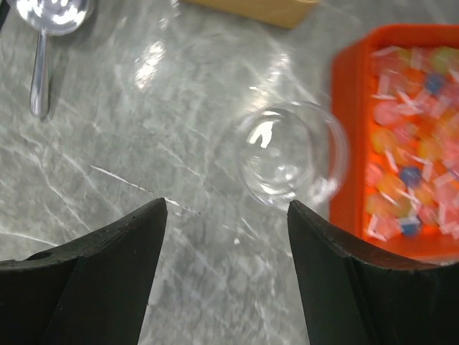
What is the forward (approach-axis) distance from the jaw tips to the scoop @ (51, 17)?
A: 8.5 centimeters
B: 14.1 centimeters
B
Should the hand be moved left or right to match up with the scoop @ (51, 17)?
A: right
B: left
B
